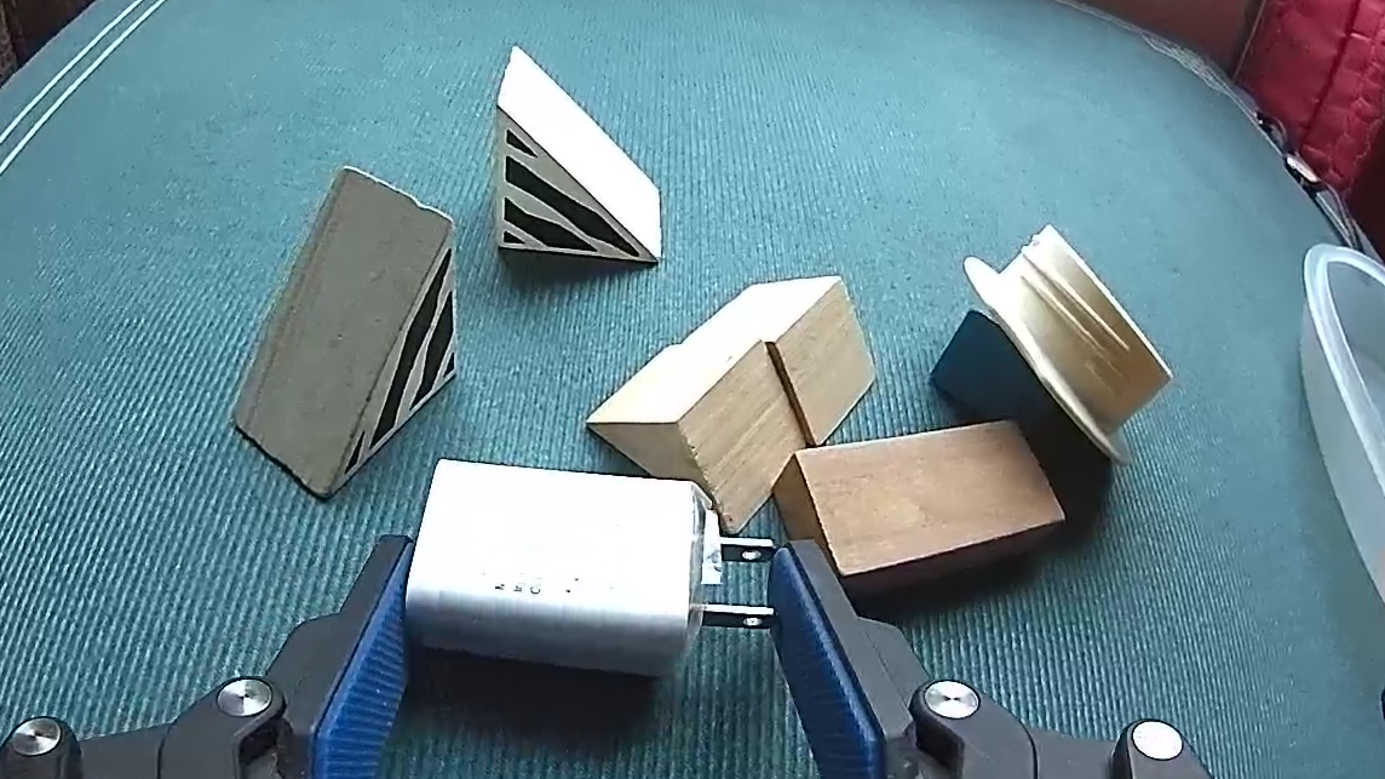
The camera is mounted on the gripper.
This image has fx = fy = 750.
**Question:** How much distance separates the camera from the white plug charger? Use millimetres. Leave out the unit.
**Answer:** 106

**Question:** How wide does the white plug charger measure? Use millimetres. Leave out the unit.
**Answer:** 30

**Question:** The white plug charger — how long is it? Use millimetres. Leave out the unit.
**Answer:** 47

